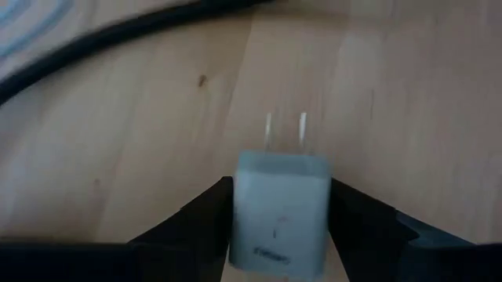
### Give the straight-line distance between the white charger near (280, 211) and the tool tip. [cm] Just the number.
2.9

